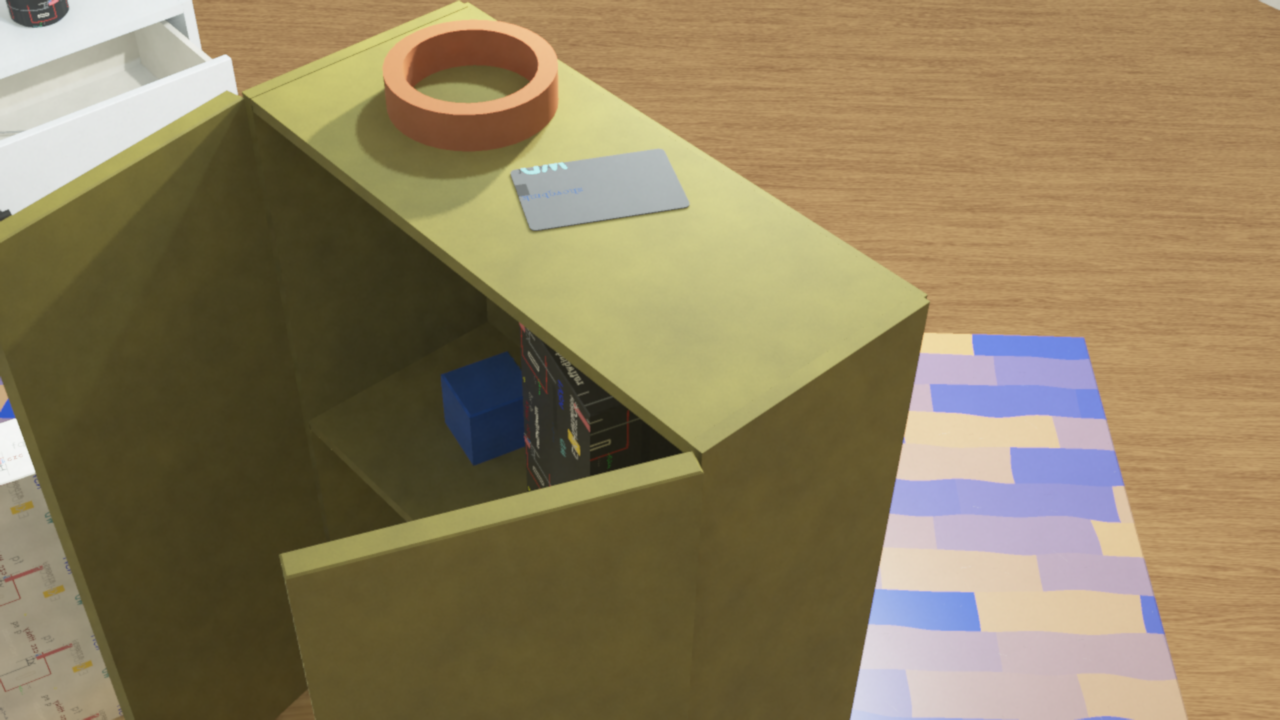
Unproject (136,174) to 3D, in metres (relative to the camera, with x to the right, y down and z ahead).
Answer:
(-0.273, -0.101, 0.845)

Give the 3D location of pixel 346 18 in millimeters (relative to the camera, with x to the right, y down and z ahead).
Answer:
(-667, -776, 3541)

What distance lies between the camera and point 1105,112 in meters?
3.315

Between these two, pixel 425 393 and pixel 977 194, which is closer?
pixel 425 393

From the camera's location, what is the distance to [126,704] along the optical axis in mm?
1044

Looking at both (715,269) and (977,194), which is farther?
(977,194)

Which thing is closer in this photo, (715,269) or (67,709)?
(715,269)

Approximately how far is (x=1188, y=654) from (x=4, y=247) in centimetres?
193.1

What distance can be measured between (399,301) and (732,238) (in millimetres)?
338

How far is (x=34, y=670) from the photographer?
1126 millimetres

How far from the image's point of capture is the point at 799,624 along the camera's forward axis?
2.846ft

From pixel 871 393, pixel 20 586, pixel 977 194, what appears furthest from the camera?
pixel 977 194

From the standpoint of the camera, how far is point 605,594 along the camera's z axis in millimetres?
715

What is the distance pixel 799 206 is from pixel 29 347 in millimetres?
2330

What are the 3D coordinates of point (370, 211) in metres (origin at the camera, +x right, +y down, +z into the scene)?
(-0.173, -0.095, 0.999)

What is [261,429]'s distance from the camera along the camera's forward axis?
3.383ft

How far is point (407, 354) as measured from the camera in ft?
3.601

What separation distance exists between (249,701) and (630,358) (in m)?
0.573

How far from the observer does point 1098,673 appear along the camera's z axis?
125.0 centimetres

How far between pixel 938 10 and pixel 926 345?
89.11 inches

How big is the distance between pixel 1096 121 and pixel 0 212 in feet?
7.462

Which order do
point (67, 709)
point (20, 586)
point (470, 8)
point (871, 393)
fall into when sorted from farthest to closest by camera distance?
point (67, 709) > point (20, 586) > point (470, 8) > point (871, 393)

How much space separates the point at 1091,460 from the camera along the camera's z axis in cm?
142.2
